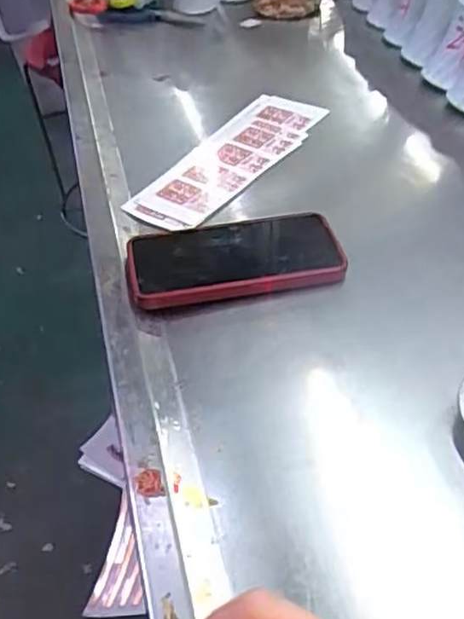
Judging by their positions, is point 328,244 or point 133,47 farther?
point 133,47

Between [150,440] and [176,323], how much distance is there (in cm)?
11.5

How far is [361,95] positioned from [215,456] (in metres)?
0.871

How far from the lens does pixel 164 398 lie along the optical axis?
0.449 meters

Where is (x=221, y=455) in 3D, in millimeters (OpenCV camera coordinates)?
(-7, 92, 415)

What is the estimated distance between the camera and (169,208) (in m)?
0.615

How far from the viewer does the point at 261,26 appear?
97.5 centimetres

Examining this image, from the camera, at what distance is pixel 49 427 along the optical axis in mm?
1323

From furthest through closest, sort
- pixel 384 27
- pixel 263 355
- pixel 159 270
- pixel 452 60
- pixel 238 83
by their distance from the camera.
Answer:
pixel 238 83 > pixel 384 27 > pixel 452 60 > pixel 159 270 > pixel 263 355

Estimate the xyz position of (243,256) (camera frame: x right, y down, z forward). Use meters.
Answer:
(0.009, -0.042, 0.536)

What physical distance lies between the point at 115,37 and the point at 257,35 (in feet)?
0.662

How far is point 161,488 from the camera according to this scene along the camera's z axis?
394 mm

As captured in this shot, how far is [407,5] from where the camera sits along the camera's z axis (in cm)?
86.8

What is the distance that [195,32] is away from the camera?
95.7cm

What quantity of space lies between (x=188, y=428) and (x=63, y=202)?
1524 millimetres

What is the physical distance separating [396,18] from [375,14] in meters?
0.088

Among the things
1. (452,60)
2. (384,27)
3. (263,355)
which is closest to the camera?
(263,355)

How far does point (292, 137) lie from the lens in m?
0.705

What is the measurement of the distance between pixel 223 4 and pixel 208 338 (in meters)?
0.698

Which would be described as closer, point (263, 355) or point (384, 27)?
point (263, 355)

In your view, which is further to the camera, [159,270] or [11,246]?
[11,246]

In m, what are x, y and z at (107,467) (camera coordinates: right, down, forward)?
(-0.140, 0.177, 0.738)

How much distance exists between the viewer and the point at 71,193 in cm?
189.4
